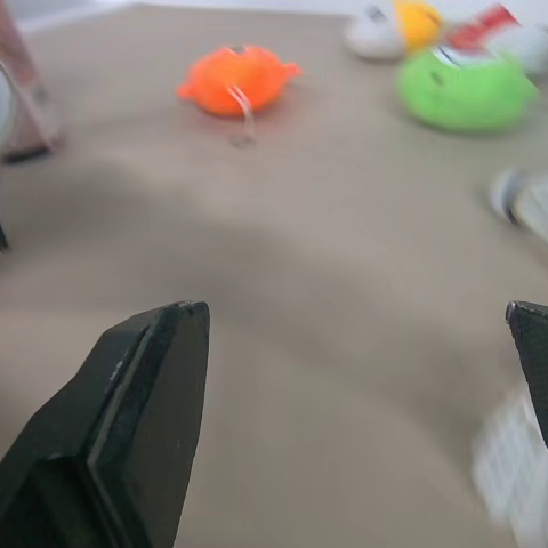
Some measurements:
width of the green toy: 49 mm.
